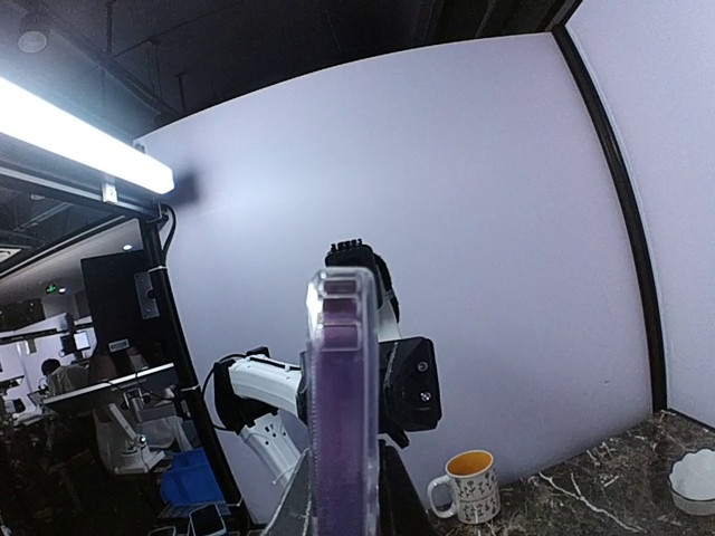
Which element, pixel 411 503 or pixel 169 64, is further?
pixel 169 64

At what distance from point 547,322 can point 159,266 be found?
0.80 m

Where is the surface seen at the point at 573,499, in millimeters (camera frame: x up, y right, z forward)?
(-411, 404, 514)

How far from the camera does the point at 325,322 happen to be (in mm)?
65

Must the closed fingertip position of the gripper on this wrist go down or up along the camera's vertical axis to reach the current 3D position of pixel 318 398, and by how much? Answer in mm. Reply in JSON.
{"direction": "up", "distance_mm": 30}

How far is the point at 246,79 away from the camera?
328.1cm

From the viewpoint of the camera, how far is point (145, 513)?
212.0 cm

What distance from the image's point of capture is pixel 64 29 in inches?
57.25

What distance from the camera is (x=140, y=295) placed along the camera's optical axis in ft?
2.71

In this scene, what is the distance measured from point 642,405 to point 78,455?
13.345ft

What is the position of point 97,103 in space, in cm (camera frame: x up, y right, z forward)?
(139.0, -209.1, 253.6)

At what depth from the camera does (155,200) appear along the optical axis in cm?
70.0

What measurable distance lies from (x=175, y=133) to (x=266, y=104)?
209mm

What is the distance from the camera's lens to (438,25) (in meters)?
2.58

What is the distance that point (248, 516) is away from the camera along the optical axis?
71.6cm

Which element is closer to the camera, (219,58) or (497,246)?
(497,246)

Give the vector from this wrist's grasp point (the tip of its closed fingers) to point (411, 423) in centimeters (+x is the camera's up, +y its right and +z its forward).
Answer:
(-5.0, 4.2, 14.2)

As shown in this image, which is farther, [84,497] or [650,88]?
[84,497]

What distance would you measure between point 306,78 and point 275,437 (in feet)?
2.22

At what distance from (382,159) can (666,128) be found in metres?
0.58

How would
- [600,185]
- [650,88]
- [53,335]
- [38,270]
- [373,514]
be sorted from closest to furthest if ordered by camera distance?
[373,514], [650,88], [600,185], [53,335], [38,270]

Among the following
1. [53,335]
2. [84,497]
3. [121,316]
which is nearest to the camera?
[121,316]

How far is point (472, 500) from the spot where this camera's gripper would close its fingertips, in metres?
0.62

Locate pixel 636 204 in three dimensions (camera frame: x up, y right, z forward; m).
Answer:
(0.142, 0.639, 0.671)

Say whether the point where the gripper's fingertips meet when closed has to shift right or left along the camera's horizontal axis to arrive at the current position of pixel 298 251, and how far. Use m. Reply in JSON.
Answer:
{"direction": "left", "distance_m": 0.092}

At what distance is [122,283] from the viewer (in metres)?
0.80

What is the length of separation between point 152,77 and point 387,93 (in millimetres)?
3092
